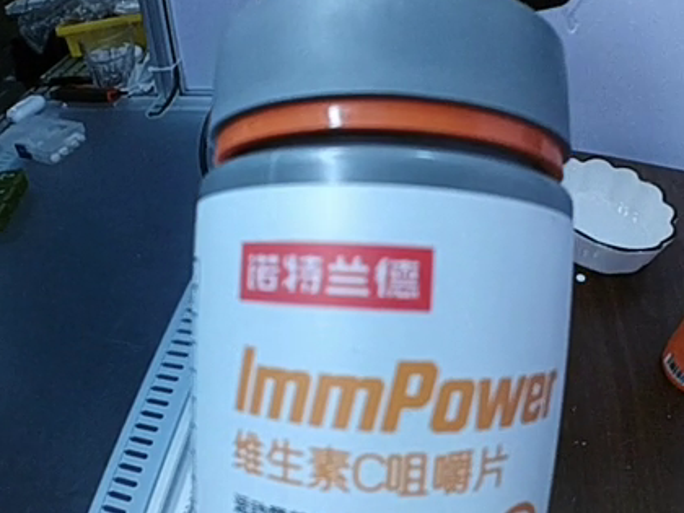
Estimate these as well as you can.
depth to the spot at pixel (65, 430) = 0.358 metres
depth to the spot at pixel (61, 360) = 0.403 metres
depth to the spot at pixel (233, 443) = 0.056 metres
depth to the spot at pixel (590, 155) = 0.654 metres
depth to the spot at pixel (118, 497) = 0.323 metres
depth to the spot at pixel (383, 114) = 0.054 metres
